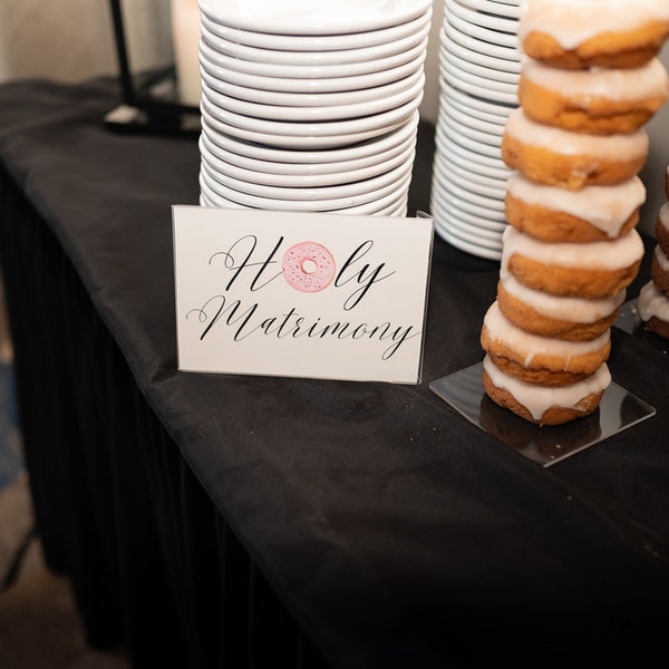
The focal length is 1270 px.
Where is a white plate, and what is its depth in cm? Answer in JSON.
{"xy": [318, 39], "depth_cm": 88.3}
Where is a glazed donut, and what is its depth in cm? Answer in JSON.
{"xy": [571, 154], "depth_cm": 78.7}
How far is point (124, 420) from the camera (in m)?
1.122
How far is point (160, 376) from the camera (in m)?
0.938
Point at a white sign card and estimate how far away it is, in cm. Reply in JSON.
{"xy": [300, 292], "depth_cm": 91.2}
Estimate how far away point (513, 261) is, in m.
0.846
